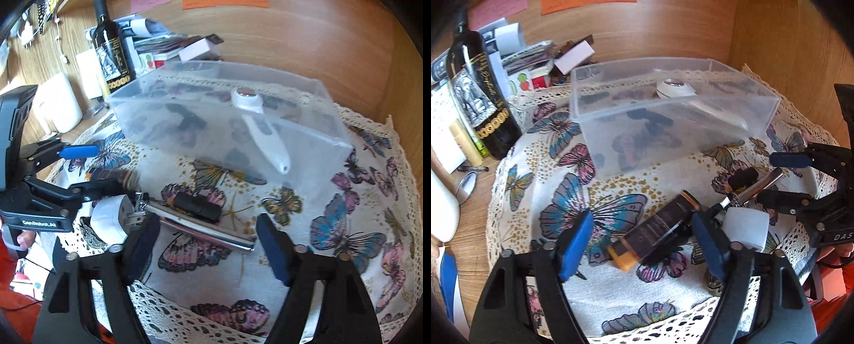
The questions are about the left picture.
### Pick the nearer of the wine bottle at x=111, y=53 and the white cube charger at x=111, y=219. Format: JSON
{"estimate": "white cube charger"}

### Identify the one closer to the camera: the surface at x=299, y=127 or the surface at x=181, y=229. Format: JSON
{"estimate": "surface at x=299, y=127"}

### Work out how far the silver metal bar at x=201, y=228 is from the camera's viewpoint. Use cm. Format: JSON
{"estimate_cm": 12.3}

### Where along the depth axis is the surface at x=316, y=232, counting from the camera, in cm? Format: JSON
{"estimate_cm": 11.8}

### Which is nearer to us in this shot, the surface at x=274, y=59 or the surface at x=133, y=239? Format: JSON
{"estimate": "surface at x=133, y=239"}

